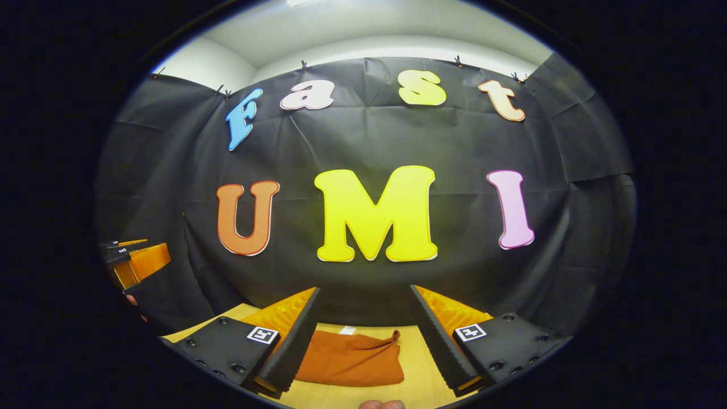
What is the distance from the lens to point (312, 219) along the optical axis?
52.2cm

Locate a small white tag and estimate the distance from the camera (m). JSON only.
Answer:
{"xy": [346, 329], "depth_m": 0.552}

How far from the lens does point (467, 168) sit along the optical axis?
50.6 centimetres

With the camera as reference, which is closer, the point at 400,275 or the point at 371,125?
the point at 400,275

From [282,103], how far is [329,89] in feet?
0.660

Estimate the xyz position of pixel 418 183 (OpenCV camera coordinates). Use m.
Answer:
(0.154, -0.085, 0.504)

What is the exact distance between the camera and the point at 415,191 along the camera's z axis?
0.501 meters

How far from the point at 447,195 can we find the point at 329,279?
1.478 feet

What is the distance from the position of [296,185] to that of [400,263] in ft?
1.352

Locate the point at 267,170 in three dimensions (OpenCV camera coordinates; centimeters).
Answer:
(-34.0, -15.3, 55.9)

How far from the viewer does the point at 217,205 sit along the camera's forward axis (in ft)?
1.773

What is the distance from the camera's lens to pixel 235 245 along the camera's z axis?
534 millimetres

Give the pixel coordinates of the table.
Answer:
[420,378]

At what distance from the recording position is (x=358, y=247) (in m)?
0.500

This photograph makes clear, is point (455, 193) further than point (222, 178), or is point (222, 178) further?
point (222, 178)

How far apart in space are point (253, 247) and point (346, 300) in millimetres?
370

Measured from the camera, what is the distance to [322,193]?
20.74 inches

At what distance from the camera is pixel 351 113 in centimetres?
55.9
